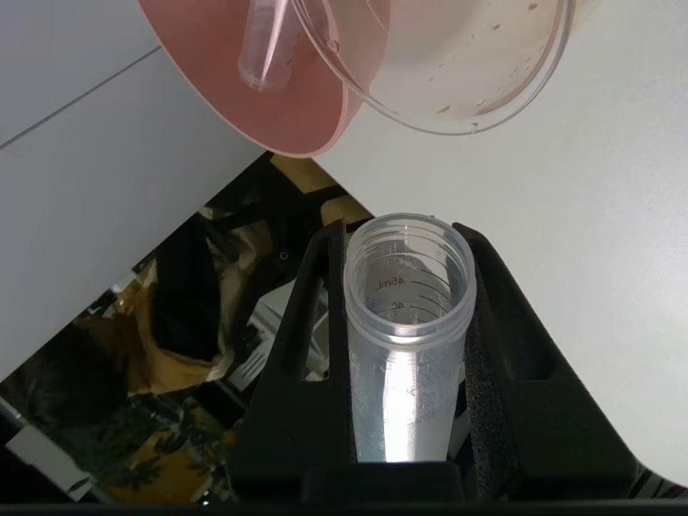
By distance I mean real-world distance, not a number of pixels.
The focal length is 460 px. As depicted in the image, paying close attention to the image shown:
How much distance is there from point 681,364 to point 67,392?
1.045 meters

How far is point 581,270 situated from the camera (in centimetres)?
28.8

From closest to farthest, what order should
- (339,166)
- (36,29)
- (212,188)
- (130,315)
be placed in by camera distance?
(36,29)
(339,166)
(212,188)
(130,315)

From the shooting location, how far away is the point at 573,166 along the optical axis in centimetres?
23.8

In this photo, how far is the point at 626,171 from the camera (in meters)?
0.219

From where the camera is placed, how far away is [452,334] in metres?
0.098

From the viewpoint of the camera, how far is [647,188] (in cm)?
21.8

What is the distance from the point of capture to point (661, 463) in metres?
0.384

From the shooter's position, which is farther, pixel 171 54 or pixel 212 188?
pixel 212 188

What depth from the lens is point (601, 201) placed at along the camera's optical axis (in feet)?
0.790

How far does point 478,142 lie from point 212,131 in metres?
0.455

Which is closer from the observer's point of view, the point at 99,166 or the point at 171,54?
the point at 171,54

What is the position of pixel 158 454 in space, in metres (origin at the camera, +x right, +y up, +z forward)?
(-1.273, -1.350, 3.214)

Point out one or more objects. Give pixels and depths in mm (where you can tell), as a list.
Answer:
- pink bowl [244,101]: 284 mm
- beaker [466,65]
- empty clear test tube [406,323]

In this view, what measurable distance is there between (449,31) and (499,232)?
0.455 ft

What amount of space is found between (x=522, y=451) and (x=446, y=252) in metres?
0.055

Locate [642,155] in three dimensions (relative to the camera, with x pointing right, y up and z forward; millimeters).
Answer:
(139, 48, 208)

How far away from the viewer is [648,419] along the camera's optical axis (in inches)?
13.85
